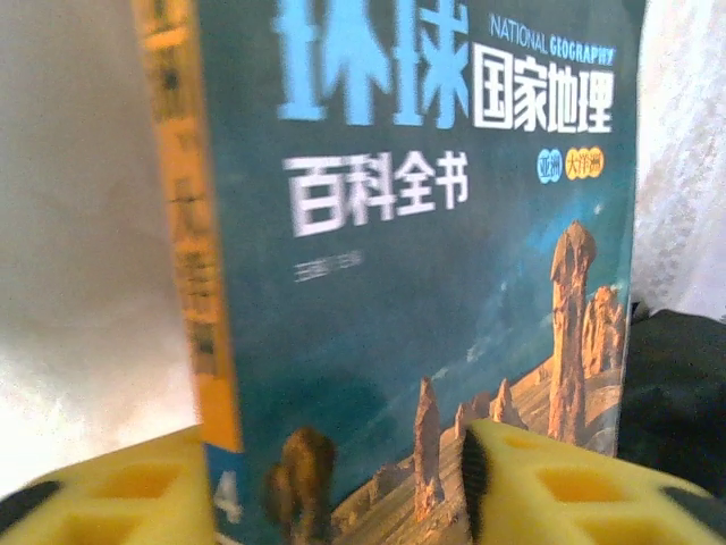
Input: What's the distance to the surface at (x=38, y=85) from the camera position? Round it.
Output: 0.07 meters
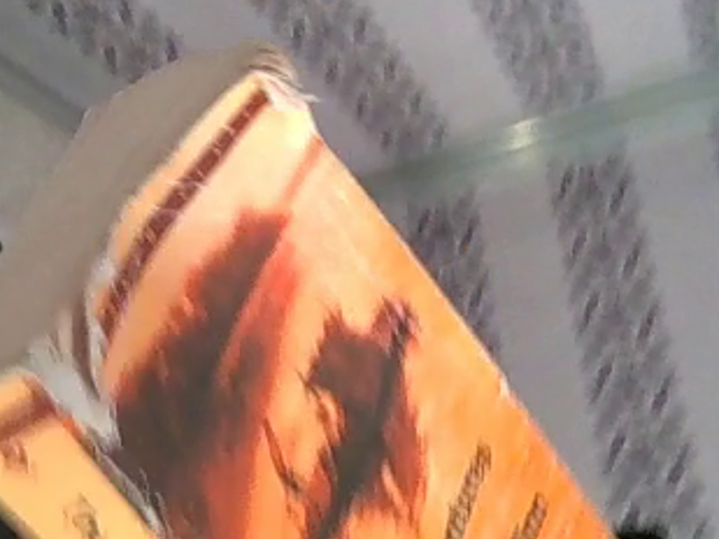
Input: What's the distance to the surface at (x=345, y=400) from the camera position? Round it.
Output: 0.18 meters
